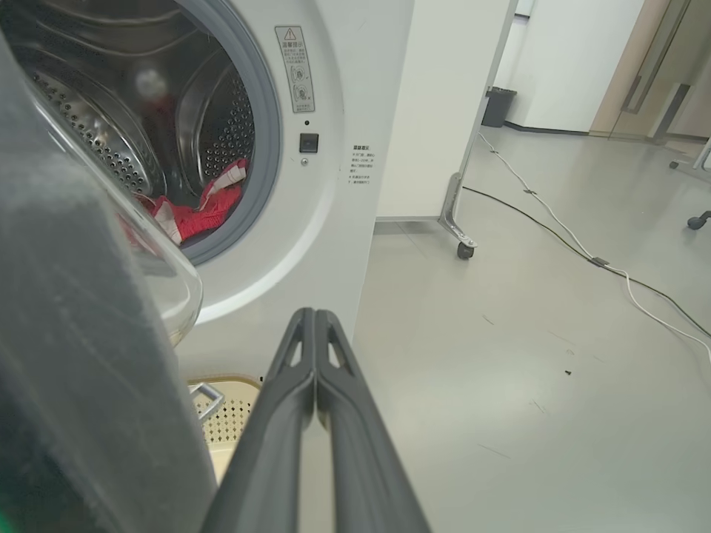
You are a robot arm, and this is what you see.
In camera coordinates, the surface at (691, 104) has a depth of 284.6 centimeters.
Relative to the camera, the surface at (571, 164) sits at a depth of 206.7 centimeters.
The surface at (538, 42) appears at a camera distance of 234.9 centimeters.
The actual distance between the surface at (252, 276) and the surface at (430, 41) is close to 74.3 centimeters.
